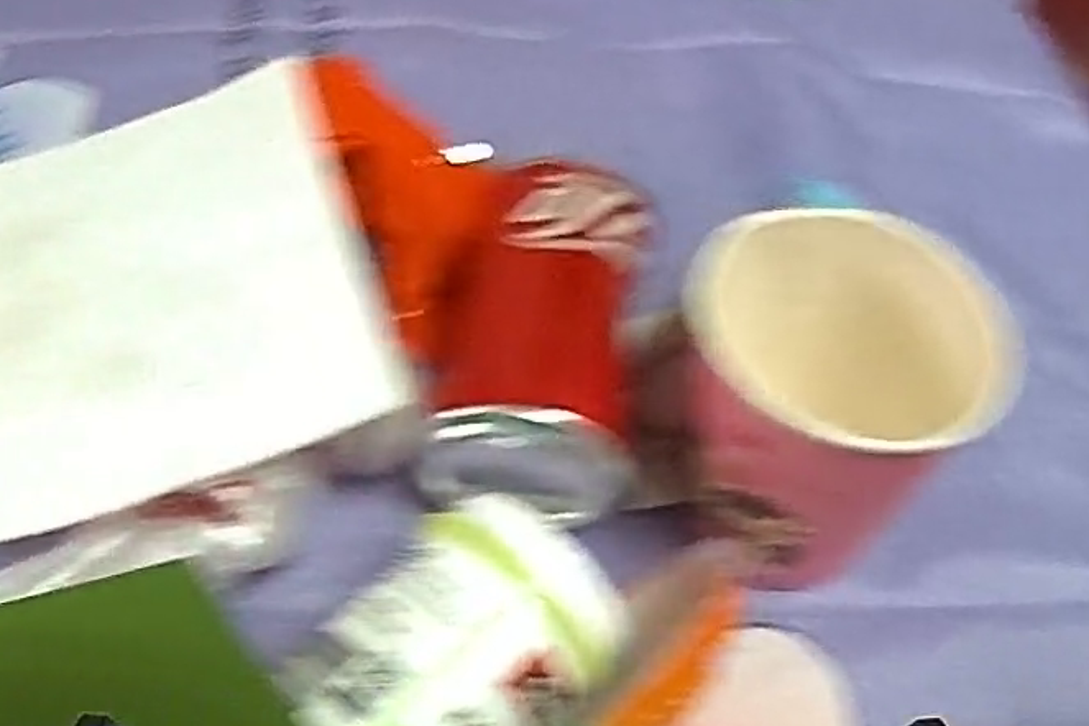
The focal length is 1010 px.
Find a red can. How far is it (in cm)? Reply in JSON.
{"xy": [528, 401], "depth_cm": 23.7}
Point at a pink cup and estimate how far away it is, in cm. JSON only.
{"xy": [856, 350], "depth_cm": 24.8}
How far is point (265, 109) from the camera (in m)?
0.279
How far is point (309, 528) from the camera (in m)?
0.275
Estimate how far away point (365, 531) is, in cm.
27.5
